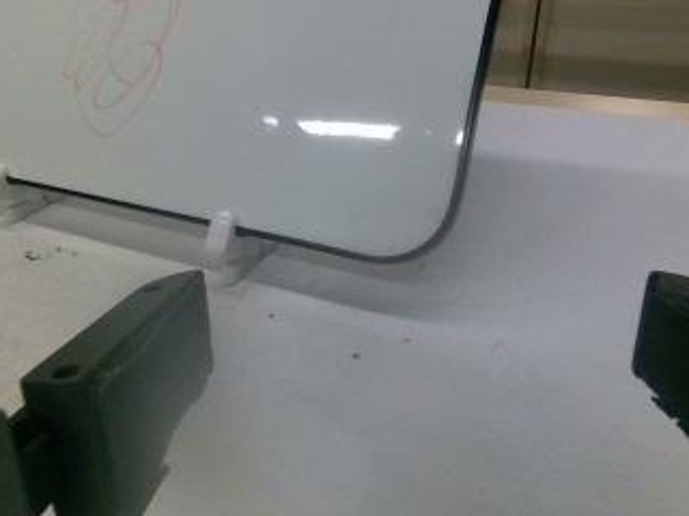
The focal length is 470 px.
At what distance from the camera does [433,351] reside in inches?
7.32

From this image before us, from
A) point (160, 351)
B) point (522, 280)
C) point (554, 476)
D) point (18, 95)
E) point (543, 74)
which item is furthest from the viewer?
point (543, 74)

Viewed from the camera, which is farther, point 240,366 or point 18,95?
point 18,95

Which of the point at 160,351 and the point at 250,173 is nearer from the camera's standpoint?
the point at 160,351

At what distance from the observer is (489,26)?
7.22 inches

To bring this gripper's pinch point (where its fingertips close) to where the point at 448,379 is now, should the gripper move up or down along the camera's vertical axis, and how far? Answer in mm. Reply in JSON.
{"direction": "down", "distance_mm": 38}

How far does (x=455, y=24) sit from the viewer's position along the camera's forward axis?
18.8cm

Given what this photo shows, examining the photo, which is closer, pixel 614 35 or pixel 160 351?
pixel 160 351

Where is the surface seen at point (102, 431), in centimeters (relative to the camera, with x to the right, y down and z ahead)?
(-3.2, 2.3, 6.5)

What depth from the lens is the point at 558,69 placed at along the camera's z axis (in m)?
1.295

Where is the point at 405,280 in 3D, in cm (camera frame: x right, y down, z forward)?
(3.0, 1.1, 22.3)

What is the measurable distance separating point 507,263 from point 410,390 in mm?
89

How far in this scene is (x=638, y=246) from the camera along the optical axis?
0.227 metres

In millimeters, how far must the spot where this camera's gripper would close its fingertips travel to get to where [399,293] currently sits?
105

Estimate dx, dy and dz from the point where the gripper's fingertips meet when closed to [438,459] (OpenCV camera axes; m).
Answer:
(0.014, 0.058, 0.040)

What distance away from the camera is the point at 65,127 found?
10.76 inches

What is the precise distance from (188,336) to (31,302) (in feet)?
0.637

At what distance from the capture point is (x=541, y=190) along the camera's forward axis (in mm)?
276

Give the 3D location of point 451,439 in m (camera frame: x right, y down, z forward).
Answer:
(0.036, 0.062, 0.156)

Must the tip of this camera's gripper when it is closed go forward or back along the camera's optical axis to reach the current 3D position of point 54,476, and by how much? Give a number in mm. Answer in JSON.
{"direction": "back", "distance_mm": 46}

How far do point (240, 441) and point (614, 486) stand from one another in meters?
0.123

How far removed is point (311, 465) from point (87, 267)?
0.172 metres

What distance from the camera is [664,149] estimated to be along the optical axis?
302 mm

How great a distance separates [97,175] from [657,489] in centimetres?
28.5

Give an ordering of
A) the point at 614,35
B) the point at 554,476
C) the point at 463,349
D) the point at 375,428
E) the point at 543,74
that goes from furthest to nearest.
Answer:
the point at 543,74
the point at 614,35
the point at 463,349
the point at 375,428
the point at 554,476

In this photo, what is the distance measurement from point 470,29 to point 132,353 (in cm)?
17.7

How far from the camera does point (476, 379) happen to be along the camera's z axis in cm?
17.3
